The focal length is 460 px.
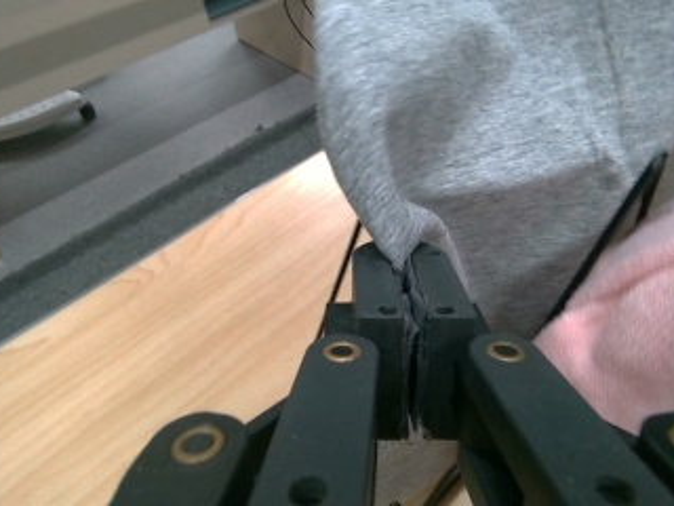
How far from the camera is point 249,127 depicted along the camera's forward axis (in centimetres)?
149.0

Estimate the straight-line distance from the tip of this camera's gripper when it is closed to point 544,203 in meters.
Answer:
0.05

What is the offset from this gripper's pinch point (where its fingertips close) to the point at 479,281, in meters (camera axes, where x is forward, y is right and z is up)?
(0.028, 0.032, -0.001)

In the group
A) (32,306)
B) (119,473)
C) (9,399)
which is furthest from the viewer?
(32,306)

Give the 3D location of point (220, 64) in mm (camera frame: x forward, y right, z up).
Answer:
(1779, -453, 732)

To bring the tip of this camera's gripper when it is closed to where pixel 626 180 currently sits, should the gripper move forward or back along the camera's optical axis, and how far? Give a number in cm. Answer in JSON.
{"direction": "forward", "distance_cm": 1.9}

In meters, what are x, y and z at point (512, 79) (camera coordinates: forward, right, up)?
(0.117, 0.046, 0.045)

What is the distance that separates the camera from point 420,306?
8.5 centimetres

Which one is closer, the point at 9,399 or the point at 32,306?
the point at 9,399

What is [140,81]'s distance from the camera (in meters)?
1.74

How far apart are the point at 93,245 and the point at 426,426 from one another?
1.30 meters

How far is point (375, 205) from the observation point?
99 mm

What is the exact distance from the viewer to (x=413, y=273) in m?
0.10

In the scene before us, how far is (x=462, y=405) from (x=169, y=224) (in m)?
1.25

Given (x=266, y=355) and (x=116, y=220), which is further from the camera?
(x=116, y=220)

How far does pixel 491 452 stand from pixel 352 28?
0.08 metres

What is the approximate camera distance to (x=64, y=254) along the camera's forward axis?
1194 mm

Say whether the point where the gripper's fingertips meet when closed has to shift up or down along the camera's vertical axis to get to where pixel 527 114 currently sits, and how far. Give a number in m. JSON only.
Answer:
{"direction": "up", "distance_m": 0.044}

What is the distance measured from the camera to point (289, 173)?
16.23 inches

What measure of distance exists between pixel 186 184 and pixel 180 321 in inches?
42.98

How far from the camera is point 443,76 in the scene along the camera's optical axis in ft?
0.33

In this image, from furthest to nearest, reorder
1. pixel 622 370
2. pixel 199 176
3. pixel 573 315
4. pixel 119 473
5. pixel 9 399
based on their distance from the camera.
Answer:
pixel 199 176
pixel 9 399
pixel 119 473
pixel 573 315
pixel 622 370

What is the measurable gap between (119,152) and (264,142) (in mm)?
461

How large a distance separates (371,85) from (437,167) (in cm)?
2.9

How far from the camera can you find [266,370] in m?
0.29

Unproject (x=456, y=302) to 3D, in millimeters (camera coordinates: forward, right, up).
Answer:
(82, 21, -9)
